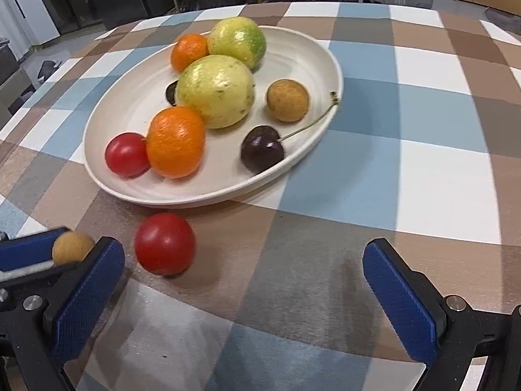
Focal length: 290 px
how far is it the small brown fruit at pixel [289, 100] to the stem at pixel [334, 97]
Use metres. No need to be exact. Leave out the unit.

0.03

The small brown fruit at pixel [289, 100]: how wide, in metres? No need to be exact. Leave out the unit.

0.03

